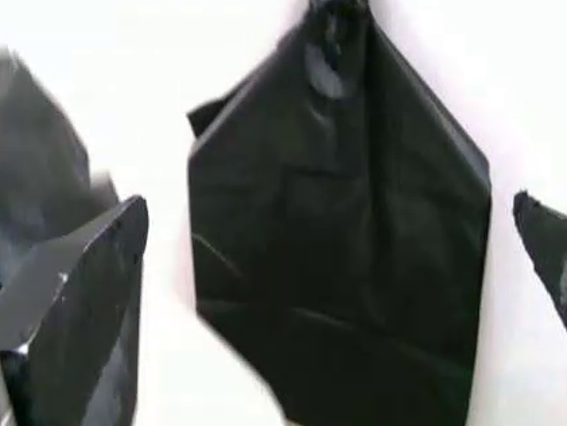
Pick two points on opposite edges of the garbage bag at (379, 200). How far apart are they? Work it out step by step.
True span ≈ 30.1 cm
Opposite edges: (190, 200), (489, 200)
Apparent span = 489 - 190 = 299 px
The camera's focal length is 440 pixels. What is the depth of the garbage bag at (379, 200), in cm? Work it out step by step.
Distance = focal length * true span / apparent span = 440 * 30.1 / 299 = 44.3 cm
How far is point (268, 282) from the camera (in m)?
0.47
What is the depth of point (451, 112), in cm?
39.2
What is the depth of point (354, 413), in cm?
46.5
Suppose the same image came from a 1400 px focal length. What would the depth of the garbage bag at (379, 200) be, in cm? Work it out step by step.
Distance = focal length * true span / apparent span = 1400 * 30.1 / 299 = 140.9 cm
